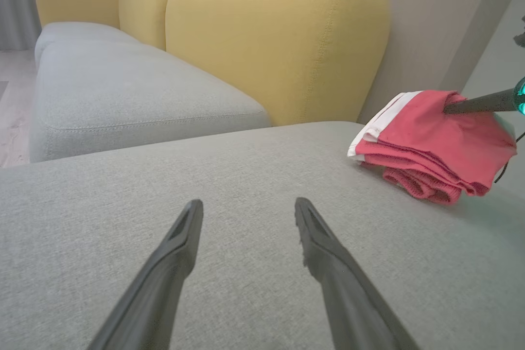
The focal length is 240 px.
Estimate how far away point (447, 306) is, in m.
0.178
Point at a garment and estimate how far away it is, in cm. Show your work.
Pixel: (427, 140)
Edge pixels: (381, 109), (493, 180)
Span in pixels = √((493 − 381)² + (180 − 109)²) = 133 px
Actual span ≈ 15.3 cm
Depth = focal length × actual span ÷ span in pixels = 240 × 15.3 ÷ 133 = 27.6 cm
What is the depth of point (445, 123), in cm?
30.6
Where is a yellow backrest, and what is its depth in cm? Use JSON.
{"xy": [276, 59], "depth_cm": 68.4}
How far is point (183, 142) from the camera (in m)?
0.361
